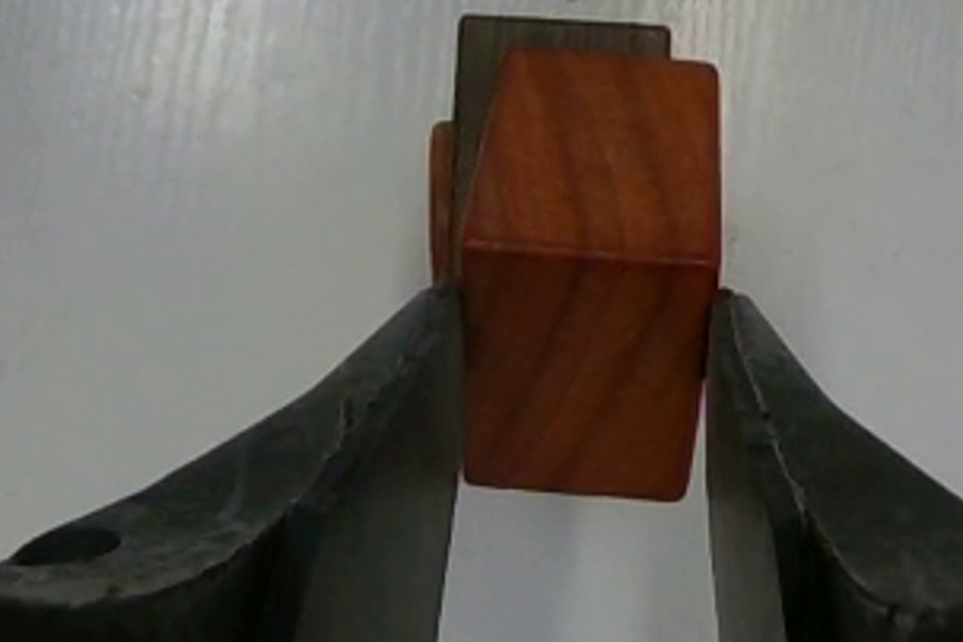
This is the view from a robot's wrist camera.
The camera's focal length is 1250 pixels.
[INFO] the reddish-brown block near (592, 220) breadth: 3 cm
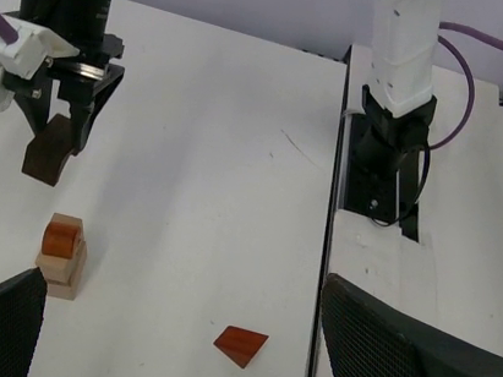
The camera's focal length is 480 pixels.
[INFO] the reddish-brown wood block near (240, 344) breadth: 4 cm
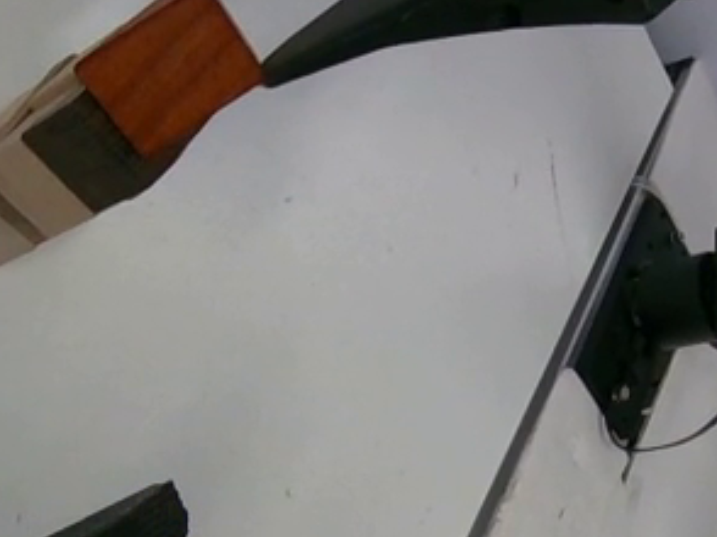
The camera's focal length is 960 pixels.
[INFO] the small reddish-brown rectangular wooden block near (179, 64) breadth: 4 cm
